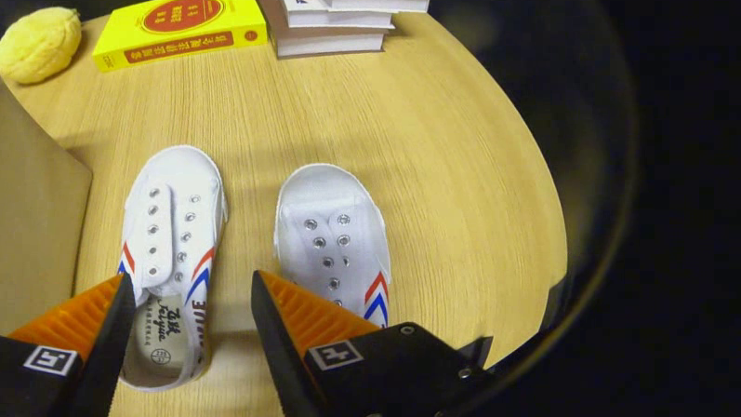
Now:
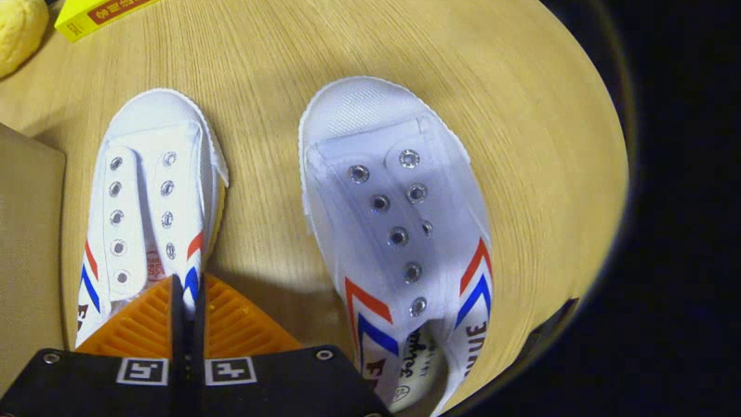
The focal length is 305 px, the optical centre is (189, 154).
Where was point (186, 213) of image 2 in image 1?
[202, 235]
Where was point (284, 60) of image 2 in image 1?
[277, 135]
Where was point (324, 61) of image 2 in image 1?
[305, 143]
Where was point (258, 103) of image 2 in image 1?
[251, 165]
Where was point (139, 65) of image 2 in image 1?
[165, 113]
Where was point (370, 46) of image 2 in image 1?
[341, 134]
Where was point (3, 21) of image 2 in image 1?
[44, 35]
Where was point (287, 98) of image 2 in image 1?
[273, 164]
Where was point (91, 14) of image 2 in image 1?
[127, 53]
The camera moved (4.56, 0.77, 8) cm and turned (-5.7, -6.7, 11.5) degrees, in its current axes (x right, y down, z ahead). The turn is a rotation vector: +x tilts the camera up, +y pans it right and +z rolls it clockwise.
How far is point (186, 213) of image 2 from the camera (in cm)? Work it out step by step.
In image 1: (202, 235)
Lens distortion: too large to triangulate
Depth by eye ≈ 14.8 cm
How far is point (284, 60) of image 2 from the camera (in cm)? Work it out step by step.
In image 1: (277, 135)
Lens distortion: too large to triangulate
Depth by eye ≈ 21.6 cm
